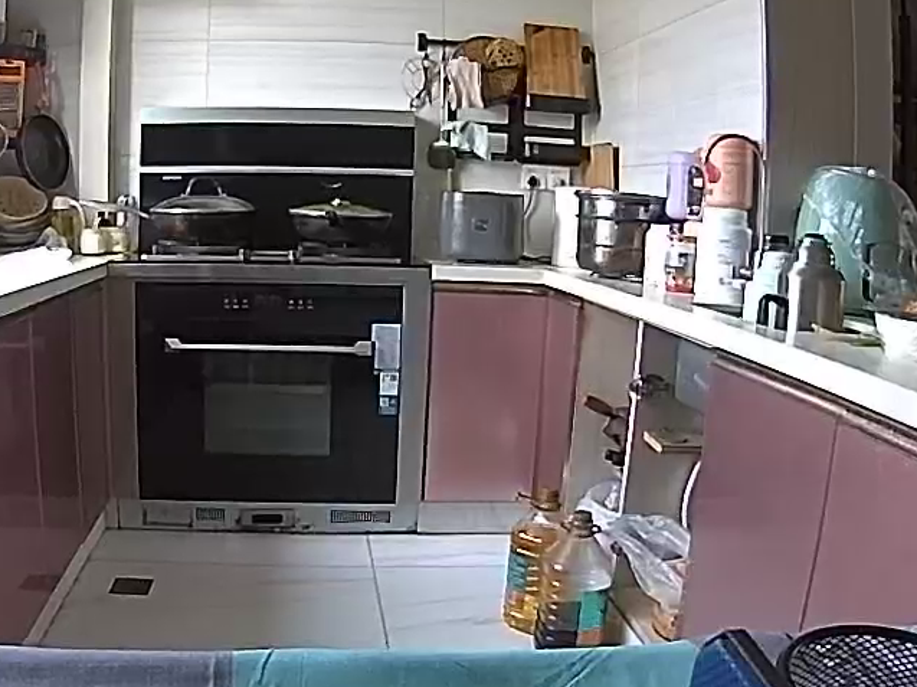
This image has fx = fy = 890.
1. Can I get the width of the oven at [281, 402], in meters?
0.824 m
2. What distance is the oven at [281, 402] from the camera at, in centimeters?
251.1 cm
